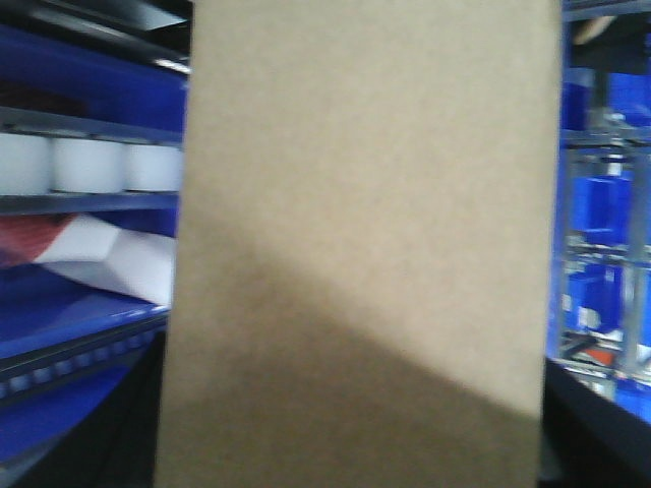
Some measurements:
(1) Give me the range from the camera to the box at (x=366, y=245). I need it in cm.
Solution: 7.5 cm
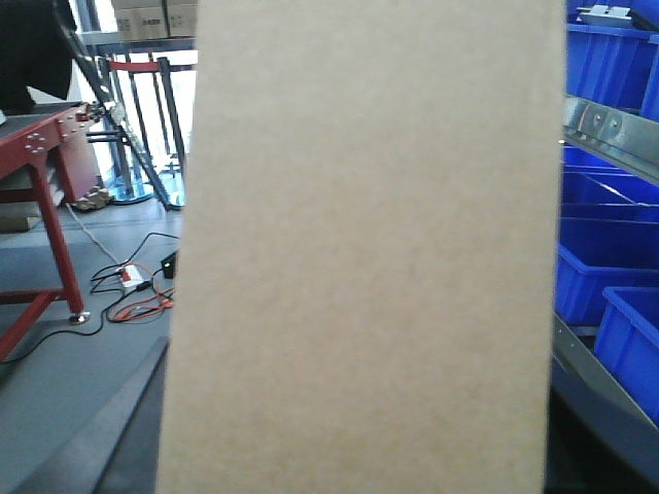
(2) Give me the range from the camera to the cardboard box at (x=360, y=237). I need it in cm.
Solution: 7.1 cm
